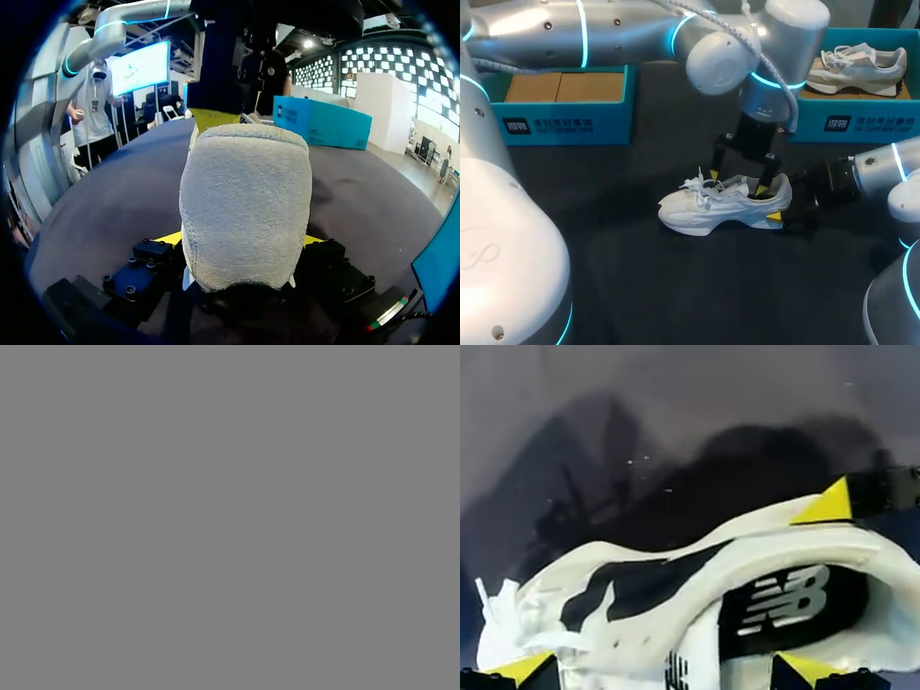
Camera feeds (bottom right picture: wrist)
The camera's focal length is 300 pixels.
Q1. The spot at x=821, y=370 is how far from the camera? Answer in a sentence.
A1. I'd estimate 18.1 cm.

Q2. Distance of the spot at x=477, y=539 relative to the dark insole at x=783, y=609? Tell me briefly.
A2. 24.2 cm

Q3. How much further away from here is the spot at x=901, y=679 than the dark insole at x=783, y=609? Tell me briefly.
A3. By about 3.5 cm.

Q4. Depth estimate for the spot at x=807, y=449, please. Answer in a sentence.
A4. It's about 18.6 cm away.

Q5. Give the 3D distance separating the spot at x=843, y=580 and the spot at x=658, y=384. Answer in a sentence.
A5. The distance is about 17.0 cm.

Q6. Estimate the true distance between the spot at x=821, y=370 and the spot at x=901, y=679. Tell me briefly.
A6. Roughly 26.9 cm.

Q7. From where this photo was taken, how far away is the spot at x=843, y=580? Tell me briefly.
A7. About 15.3 cm.

